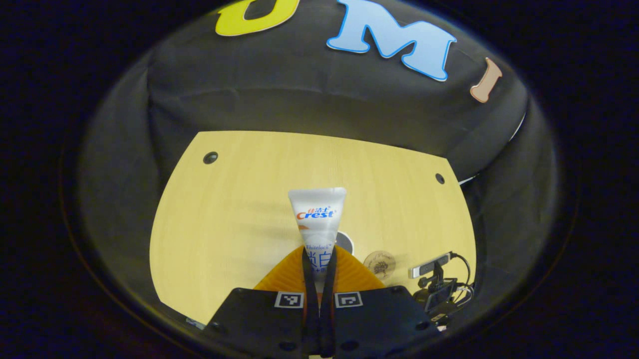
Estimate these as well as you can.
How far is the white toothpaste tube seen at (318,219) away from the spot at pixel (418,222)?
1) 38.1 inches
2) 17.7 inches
2
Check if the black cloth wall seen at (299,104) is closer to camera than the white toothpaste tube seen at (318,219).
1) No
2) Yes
1
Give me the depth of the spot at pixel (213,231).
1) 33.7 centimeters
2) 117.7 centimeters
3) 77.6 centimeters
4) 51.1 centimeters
1
